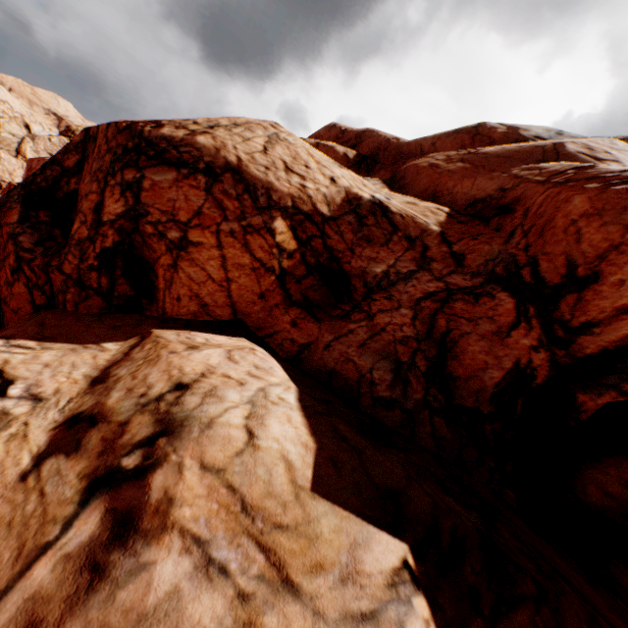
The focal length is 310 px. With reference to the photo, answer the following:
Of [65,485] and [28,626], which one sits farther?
[65,485]

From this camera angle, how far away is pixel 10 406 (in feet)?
16.9

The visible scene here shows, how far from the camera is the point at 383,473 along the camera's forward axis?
4566mm

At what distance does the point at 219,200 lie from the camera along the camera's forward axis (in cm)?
839

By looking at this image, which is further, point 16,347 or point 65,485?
point 16,347

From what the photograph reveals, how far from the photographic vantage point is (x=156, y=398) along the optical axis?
5039 mm

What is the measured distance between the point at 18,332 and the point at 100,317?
162 cm

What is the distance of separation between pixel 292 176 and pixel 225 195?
2051 millimetres

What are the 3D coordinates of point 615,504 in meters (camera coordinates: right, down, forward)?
(7.21, 4.56, 7.51)

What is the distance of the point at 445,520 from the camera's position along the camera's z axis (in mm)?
4371

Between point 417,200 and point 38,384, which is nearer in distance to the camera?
point 38,384

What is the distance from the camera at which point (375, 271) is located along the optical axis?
8.90m

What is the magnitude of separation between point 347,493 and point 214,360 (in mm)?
3357

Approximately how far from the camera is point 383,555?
378cm

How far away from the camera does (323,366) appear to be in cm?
816

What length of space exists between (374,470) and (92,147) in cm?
1243

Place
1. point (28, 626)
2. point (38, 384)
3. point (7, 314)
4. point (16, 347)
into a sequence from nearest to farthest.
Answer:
point (28, 626), point (38, 384), point (16, 347), point (7, 314)

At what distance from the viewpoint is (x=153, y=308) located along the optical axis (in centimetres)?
866

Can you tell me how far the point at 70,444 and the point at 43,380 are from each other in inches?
85.0

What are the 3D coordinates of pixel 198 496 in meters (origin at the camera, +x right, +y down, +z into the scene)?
(-1.39, 2.19, 3.78)

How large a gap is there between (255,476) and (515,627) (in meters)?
3.52

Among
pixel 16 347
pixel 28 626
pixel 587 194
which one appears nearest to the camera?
pixel 28 626

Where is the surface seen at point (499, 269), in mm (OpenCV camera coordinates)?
(4983, -1196, 8414)
